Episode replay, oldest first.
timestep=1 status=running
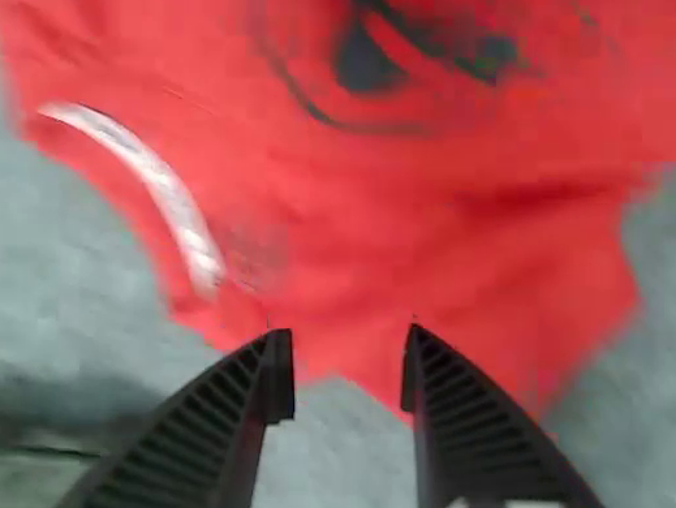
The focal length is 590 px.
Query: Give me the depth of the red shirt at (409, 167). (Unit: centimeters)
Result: That's 24.5 centimeters.
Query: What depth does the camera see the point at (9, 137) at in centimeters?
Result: That's 26.4 centimeters.
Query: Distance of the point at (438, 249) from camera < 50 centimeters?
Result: yes
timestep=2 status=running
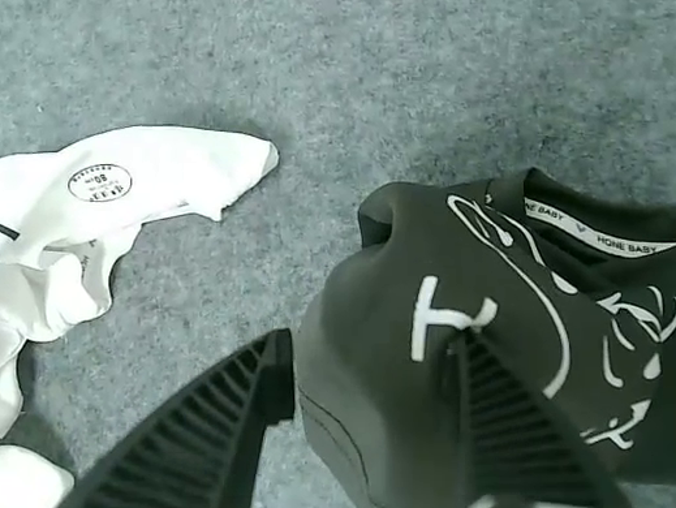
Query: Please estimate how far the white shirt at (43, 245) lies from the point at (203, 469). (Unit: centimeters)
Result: Around 25.6 centimeters.
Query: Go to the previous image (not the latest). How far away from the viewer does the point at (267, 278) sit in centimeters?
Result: Somewhere near 25.8 centimeters.
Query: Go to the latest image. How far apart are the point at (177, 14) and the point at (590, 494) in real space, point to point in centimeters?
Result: About 35.2 centimeters.
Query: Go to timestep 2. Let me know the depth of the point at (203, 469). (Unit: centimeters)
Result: Estimated at 9.1 centimeters.
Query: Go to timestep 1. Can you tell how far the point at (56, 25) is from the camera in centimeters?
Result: 25.6 centimeters or so.
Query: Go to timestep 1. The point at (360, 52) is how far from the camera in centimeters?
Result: Looks like 24.3 centimeters.
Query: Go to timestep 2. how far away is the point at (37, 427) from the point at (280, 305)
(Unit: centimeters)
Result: About 16.2 centimeters apart.
